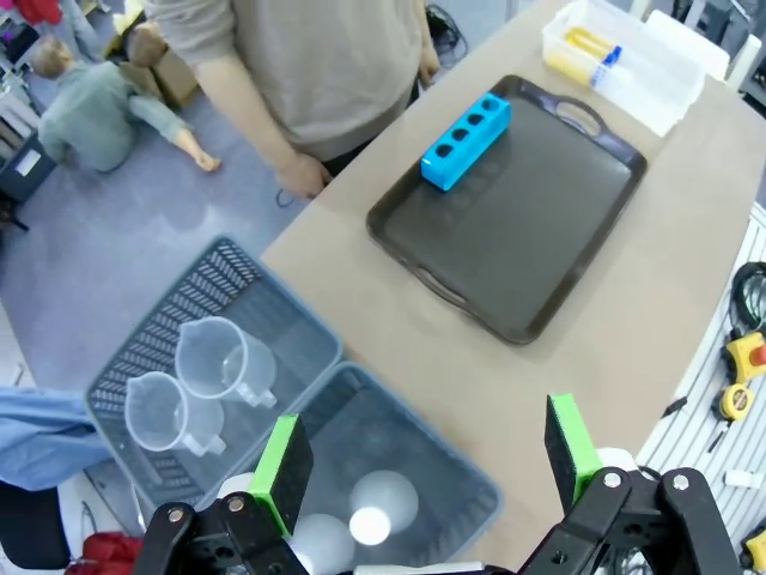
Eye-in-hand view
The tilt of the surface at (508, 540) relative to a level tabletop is 0°.
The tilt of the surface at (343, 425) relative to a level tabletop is 1°.
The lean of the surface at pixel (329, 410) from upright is 5°.
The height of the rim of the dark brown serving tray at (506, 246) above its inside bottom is 2.4 cm.
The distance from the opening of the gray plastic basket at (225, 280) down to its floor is 11.5 cm.
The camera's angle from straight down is 19°.
